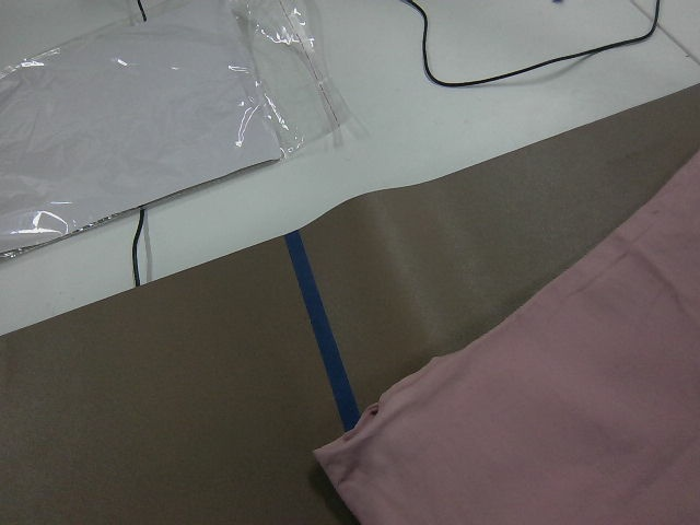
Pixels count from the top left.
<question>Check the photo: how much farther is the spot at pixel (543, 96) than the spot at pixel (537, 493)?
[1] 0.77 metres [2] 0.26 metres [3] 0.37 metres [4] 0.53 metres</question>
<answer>[2] 0.26 metres</answer>
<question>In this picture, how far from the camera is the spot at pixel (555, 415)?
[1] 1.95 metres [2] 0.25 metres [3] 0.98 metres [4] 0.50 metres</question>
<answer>[2] 0.25 metres</answer>
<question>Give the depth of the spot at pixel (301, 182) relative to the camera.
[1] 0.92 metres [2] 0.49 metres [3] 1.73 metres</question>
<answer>[2] 0.49 metres</answer>
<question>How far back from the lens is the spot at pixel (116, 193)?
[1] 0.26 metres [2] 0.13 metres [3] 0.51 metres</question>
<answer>[3] 0.51 metres</answer>
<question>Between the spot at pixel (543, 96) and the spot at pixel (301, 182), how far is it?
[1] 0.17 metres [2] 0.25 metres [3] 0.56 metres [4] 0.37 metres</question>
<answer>[2] 0.25 metres</answer>
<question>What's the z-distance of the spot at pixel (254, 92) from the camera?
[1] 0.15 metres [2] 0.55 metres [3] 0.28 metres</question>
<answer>[2] 0.55 metres</answer>
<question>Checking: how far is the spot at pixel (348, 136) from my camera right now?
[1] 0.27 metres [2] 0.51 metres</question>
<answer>[2] 0.51 metres</answer>
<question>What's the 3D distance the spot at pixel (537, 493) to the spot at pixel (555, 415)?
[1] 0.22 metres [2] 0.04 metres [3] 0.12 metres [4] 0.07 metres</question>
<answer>[2] 0.04 metres</answer>
